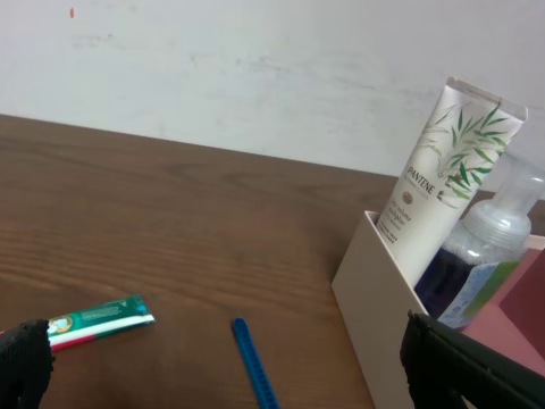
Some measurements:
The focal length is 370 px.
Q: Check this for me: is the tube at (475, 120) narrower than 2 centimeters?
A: no
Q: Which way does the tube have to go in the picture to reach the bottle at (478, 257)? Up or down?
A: down
